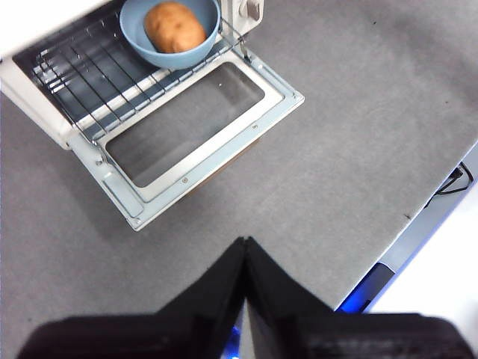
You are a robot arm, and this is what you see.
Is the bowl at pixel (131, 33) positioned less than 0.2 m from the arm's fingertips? no
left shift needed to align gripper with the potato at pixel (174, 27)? yes
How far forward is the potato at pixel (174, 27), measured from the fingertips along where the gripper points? 0.354 m
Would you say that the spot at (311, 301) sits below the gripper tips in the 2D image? yes
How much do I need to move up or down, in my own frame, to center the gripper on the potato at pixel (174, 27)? up 0.100 m
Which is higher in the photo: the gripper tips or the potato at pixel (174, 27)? the potato at pixel (174, 27)
